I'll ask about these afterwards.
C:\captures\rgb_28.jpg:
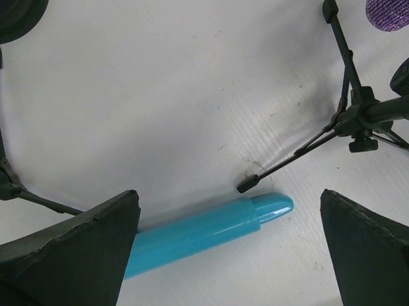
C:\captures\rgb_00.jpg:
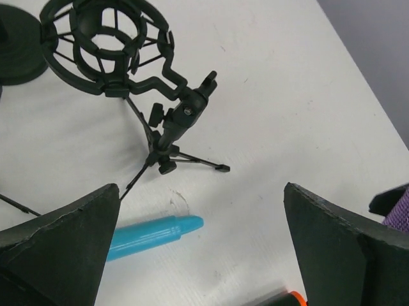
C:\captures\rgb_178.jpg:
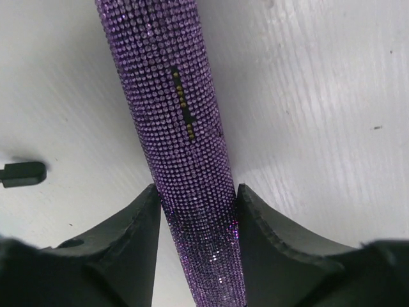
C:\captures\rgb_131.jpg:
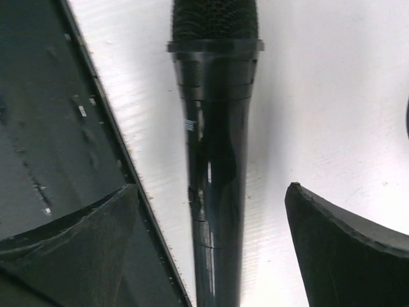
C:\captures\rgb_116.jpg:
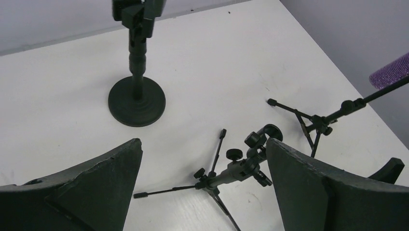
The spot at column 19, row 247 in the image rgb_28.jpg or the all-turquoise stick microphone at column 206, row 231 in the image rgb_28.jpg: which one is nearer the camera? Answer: The spot at column 19, row 247 in the image rgb_28.jpg is closest.
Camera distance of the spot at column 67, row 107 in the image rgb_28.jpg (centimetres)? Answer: About 29.5 cm.
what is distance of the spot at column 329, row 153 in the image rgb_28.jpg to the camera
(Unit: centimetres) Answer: Roughly 28.5 cm.
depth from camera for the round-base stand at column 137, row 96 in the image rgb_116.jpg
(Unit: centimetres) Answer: I'd say 39.3 cm.
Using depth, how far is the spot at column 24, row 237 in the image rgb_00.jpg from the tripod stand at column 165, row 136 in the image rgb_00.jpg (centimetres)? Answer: Somewhere around 20.3 cm.
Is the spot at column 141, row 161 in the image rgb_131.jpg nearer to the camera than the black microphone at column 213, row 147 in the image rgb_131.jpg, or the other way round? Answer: The black microphone at column 213, row 147 in the image rgb_131.jpg is the nearer one.
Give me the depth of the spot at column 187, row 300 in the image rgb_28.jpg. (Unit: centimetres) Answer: Its depth is about 29.4 cm.
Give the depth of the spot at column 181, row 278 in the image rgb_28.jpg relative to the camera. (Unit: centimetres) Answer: Close to 29.4 cm.
